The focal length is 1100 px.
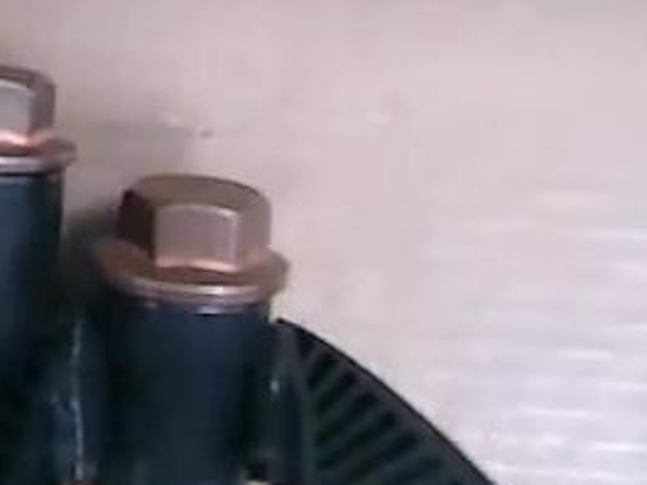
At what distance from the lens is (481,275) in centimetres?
14.1

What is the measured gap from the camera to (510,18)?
135mm

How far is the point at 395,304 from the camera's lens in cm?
13.9

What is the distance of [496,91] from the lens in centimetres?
13.7

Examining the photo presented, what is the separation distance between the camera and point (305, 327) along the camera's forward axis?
5.41 inches

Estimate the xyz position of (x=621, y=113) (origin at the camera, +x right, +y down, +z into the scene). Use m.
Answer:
(0.036, -0.016, 0.140)

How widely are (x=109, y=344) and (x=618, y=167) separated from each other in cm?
6.7

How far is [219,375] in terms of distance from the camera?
117 mm

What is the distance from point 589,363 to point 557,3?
0.045 m

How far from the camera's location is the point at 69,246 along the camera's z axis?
5.12 inches

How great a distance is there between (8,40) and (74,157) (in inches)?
0.62

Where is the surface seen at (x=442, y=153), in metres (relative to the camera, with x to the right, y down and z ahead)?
(0.014, -0.011, 0.137)

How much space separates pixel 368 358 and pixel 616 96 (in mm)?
44

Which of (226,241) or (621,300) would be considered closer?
(226,241)

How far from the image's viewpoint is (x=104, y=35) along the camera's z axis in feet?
0.415

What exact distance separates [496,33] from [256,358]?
4.9cm

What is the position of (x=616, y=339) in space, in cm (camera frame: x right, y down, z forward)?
(3.6, 1.2, 14.5)

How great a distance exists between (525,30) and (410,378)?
0.045m

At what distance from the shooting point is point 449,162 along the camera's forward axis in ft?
0.450
